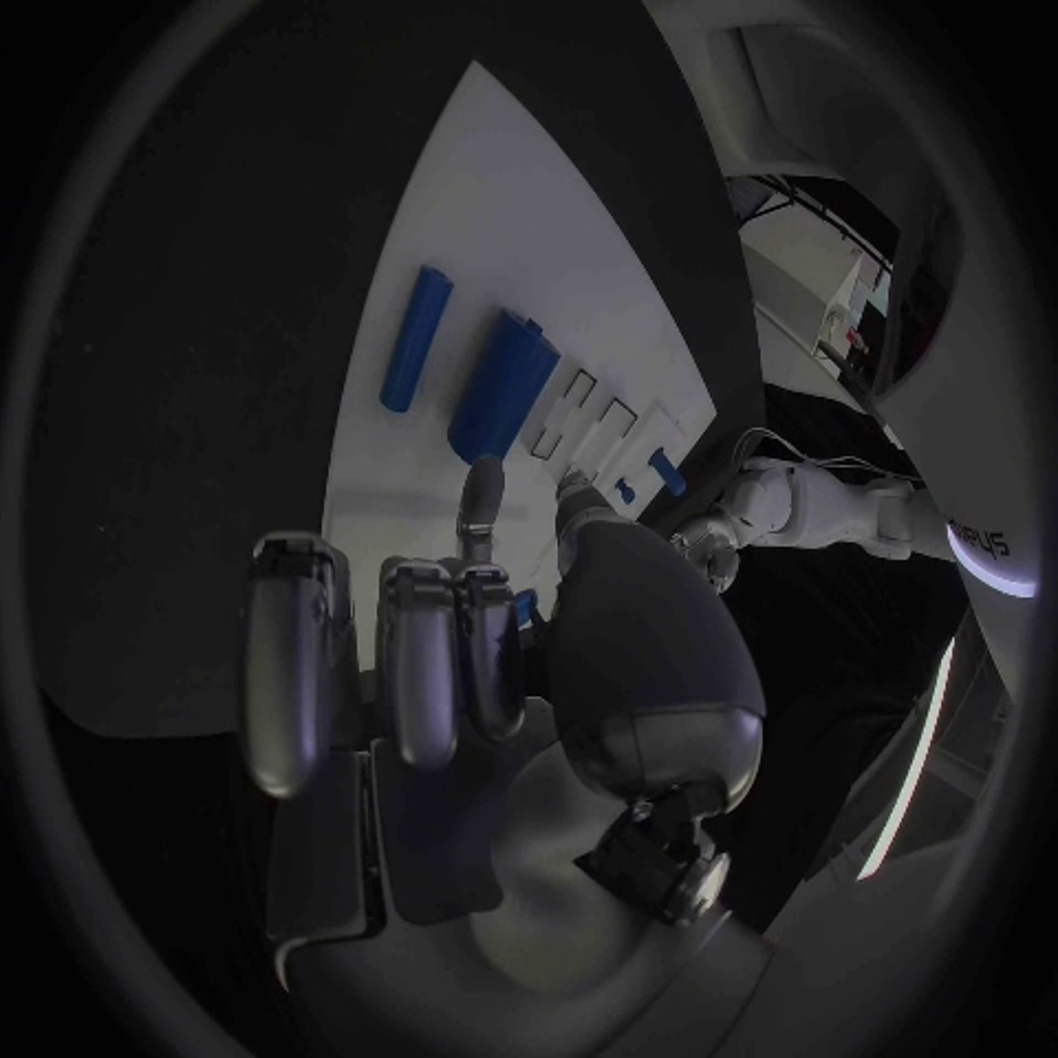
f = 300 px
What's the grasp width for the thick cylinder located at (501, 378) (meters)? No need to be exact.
0.03 m

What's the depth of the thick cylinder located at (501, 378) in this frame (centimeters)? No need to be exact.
12 cm

